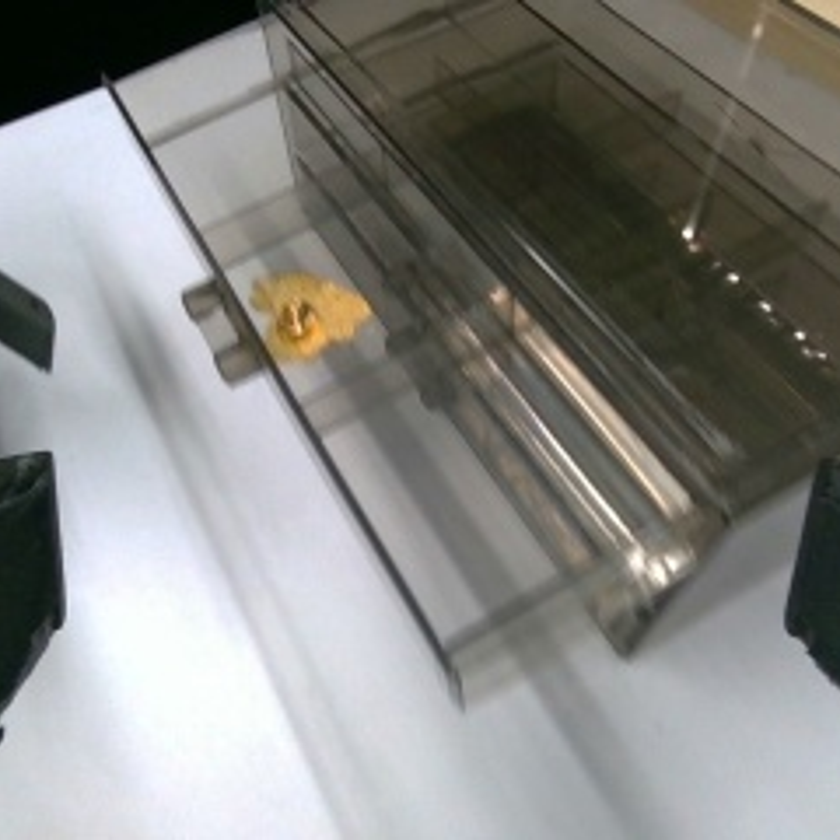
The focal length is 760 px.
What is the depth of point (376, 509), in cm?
27.1
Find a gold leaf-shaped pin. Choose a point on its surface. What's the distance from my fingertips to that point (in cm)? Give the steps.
Where the fingertips would meet: at (405, 464), depth ≈ 11.2 cm
Gold leaf-shaped pin: at (316, 313), depth ≈ 22.1 cm
Ahead = object depth − fingertip depth = 22.1 − 11.2 = 10.9 cm
Right of the fingertips ≈ -1.7 cm
Down from the fingertips ≈ -3.7 cm
Straight-line distance = √(ahead² + right² + down²) = √(10.9² + (-1.7)² + (-3.7)²) = 11.6 cm
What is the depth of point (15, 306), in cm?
23.8
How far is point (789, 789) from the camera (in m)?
0.209
